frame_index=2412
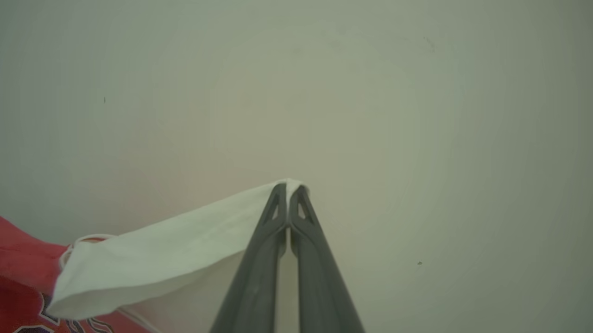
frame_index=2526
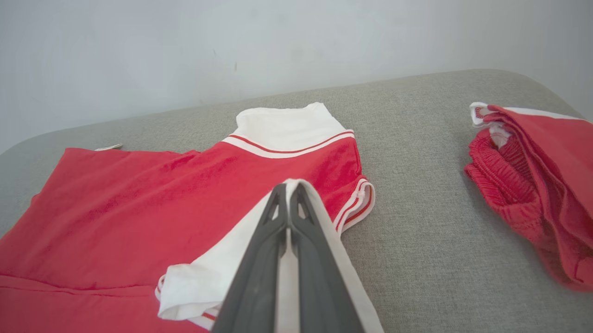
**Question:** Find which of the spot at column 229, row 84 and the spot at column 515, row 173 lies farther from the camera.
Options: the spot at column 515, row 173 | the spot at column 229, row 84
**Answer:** the spot at column 229, row 84

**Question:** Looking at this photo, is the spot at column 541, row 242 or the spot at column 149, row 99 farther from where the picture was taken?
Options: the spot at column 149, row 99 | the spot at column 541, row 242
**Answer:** the spot at column 149, row 99

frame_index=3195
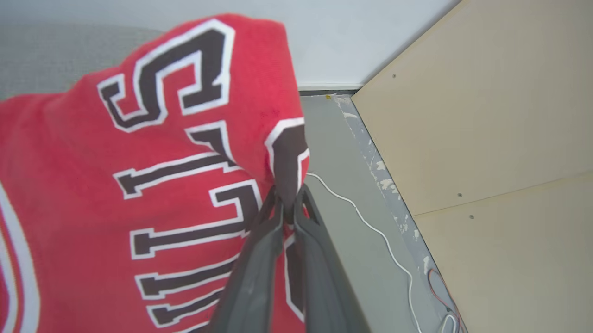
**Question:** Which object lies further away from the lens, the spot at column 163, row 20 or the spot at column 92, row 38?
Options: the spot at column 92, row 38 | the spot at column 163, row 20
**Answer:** the spot at column 163, row 20

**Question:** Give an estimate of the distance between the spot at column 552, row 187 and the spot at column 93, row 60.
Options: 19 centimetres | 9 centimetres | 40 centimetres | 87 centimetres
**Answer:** 87 centimetres

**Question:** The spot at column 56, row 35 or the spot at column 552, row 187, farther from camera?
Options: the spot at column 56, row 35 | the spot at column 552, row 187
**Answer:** the spot at column 552, row 187

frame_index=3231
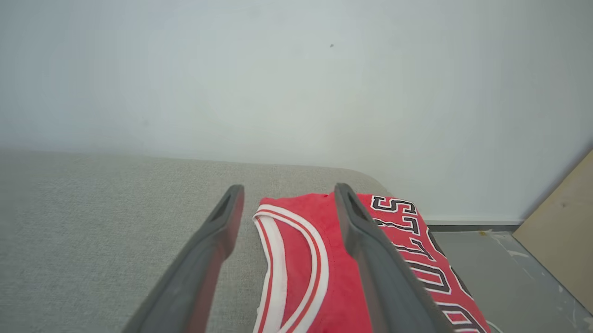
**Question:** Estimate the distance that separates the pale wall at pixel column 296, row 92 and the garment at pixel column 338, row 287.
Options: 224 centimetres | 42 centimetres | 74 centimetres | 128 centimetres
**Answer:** 42 centimetres

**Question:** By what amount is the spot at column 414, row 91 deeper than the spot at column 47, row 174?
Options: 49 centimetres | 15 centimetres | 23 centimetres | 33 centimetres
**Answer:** 23 centimetres

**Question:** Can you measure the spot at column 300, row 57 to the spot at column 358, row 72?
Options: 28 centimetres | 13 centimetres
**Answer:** 13 centimetres

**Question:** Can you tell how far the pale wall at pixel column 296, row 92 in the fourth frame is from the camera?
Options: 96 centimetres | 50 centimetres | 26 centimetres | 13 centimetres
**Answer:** 50 centimetres

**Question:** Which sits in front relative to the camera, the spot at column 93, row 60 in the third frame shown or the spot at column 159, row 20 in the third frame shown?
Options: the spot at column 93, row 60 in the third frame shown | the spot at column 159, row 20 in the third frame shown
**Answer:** the spot at column 93, row 60 in the third frame shown

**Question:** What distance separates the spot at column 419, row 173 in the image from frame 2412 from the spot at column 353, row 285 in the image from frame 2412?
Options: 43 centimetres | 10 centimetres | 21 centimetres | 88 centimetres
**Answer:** 21 centimetres

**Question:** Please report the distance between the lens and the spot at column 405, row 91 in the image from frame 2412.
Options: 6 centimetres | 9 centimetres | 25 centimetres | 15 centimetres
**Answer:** 25 centimetres

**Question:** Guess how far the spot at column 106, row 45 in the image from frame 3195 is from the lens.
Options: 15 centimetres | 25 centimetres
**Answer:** 25 centimetres

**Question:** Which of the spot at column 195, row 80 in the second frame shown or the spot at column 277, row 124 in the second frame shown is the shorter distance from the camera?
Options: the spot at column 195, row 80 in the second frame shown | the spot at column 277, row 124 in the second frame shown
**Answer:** the spot at column 277, row 124 in the second frame shown

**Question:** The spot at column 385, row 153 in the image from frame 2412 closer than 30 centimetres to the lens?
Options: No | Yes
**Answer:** Yes

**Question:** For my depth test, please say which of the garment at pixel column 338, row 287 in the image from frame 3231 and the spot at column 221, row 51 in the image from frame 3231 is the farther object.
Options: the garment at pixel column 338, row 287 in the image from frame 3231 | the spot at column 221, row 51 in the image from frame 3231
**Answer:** the spot at column 221, row 51 in the image from frame 3231

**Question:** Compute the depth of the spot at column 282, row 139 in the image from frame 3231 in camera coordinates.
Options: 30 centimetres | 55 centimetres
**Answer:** 55 centimetres

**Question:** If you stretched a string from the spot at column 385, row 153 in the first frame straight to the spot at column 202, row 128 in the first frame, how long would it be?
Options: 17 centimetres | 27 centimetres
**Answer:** 27 centimetres

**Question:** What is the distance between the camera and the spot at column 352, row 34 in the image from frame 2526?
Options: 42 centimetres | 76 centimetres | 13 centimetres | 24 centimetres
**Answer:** 42 centimetres

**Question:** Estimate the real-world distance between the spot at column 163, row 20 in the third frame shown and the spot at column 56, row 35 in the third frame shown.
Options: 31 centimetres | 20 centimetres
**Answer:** 20 centimetres

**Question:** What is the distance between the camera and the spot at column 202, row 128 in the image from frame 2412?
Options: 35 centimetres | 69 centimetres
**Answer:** 35 centimetres

